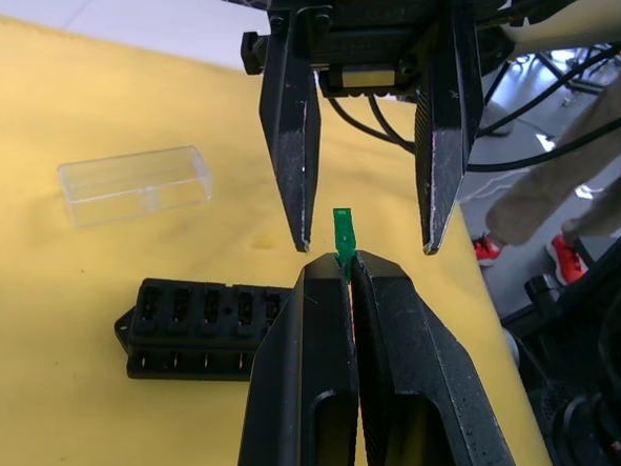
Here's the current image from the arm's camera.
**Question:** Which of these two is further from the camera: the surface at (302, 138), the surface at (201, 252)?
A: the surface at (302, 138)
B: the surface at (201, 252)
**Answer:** B

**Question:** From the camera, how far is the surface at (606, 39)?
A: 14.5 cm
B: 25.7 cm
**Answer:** B

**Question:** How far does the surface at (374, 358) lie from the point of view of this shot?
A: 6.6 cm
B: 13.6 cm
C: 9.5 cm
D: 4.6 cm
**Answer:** A

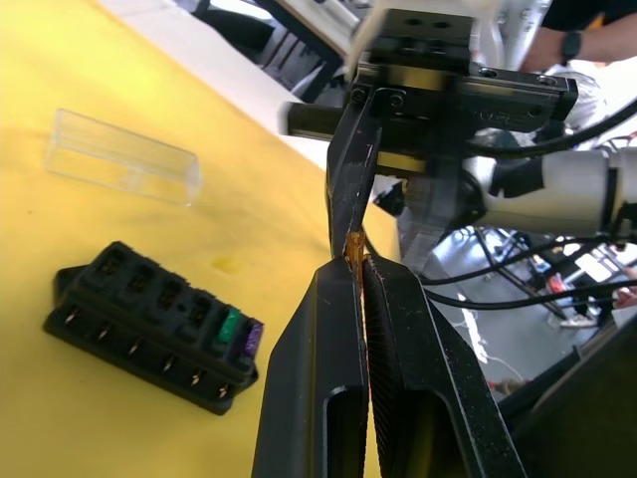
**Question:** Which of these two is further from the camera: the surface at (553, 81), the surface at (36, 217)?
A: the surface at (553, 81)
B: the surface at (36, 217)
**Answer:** B

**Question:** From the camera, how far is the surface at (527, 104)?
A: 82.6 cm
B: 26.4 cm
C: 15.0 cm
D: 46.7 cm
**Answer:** C

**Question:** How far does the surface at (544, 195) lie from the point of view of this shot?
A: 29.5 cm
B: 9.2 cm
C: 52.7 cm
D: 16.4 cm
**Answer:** A

